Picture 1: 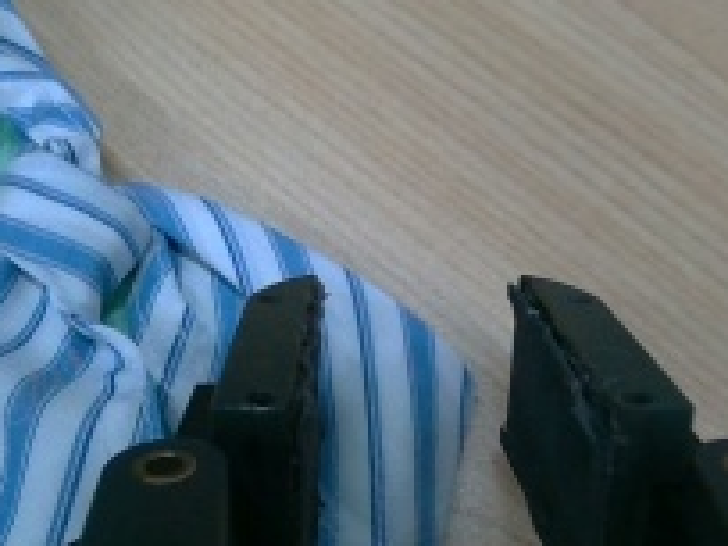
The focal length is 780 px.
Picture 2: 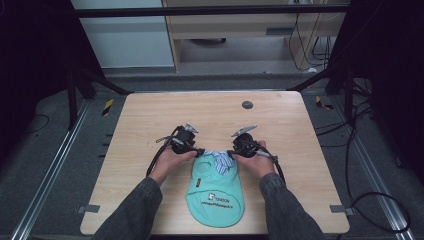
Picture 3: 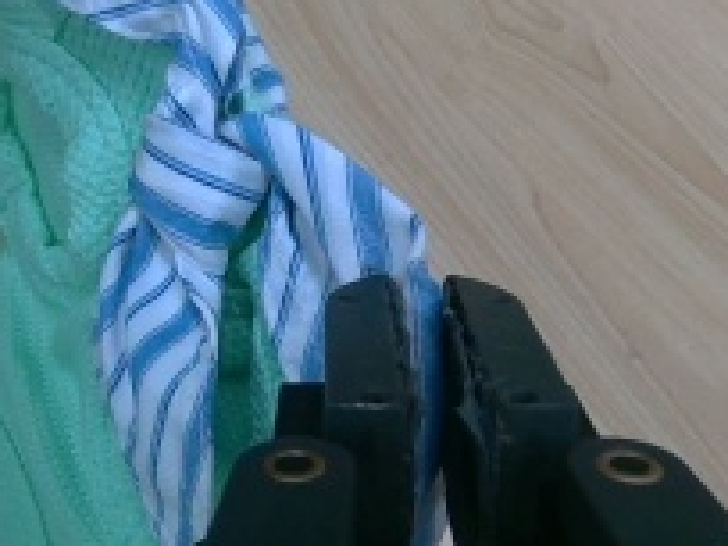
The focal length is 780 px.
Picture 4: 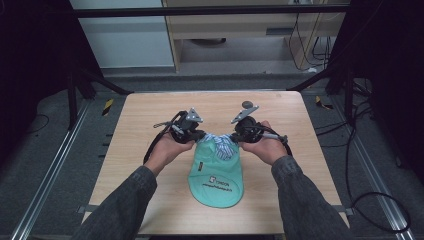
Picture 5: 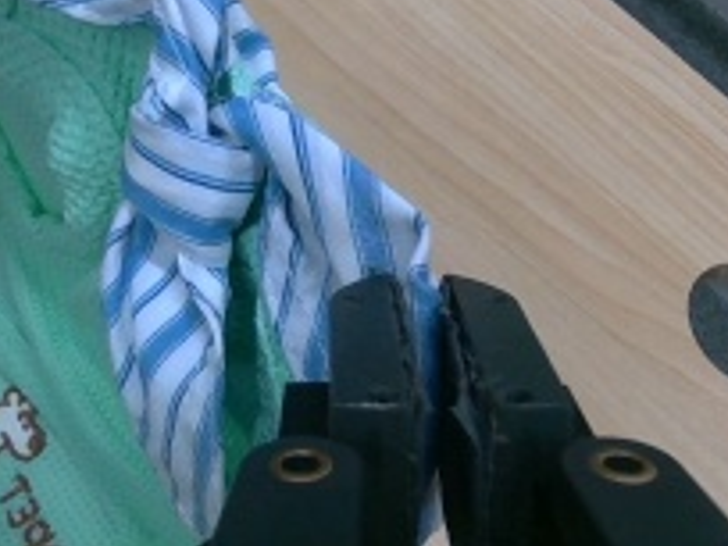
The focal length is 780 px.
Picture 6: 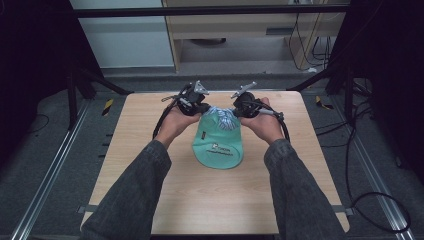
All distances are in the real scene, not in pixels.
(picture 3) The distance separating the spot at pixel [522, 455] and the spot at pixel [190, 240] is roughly 4.9 centimeters.
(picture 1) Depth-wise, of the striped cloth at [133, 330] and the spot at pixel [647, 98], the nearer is the striped cloth at [133, 330].
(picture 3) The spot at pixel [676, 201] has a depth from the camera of 24.4 centimeters.
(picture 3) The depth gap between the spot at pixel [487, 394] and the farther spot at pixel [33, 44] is 5.3 centimeters.
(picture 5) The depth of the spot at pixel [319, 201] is 9.0 centimeters.
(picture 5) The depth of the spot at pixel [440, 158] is 28.9 centimeters.
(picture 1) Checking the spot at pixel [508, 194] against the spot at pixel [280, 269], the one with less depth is the spot at pixel [280, 269].
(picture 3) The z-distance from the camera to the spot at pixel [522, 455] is 7.6 centimeters.
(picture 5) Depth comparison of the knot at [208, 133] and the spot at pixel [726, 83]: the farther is the spot at pixel [726, 83].
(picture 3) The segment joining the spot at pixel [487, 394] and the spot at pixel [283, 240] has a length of 3.3 centimeters.
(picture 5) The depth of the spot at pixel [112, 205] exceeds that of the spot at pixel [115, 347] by 3.5 centimeters.
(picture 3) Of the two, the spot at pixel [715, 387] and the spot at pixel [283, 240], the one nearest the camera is the spot at pixel [283, 240].
